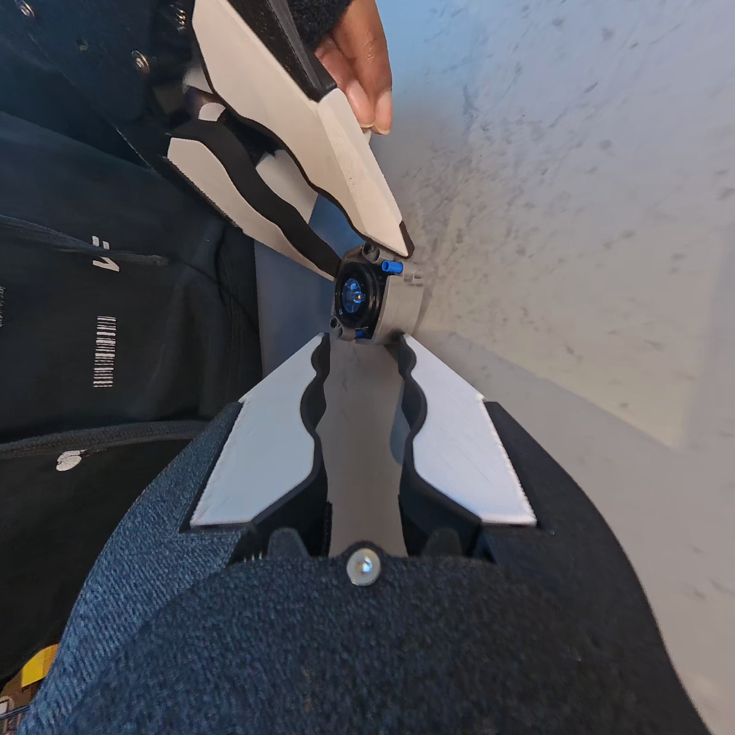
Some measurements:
<question>Compared with the housing located at 369,298, is the point at 81,116 closer to the camera? (yes/no)</question>
<answer>No.</answer>
<question>So how far away from us is the point at 29,308 in this picture?</question>
<answer>Roughly 6.8 inches.</answer>
<question>How far does the point at 29,308 sit from the point at 696,618?</question>
<answer>About 12.3 inches, straight-line.</answer>
<question>Determine the distance from the housing located at 369,298 to the blue pin located at 391,266.</question>
<answer>Roughly 0.7 inches in a straight line.</answer>
<question>The blue pin located at 391,266 — depth?</question>
<answer>Around 5.4 inches.</answer>
<question>farther from camera: the point at 696,618 or the point at 236,208?</question>
<answer>The point at 236,208 is further.</answer>
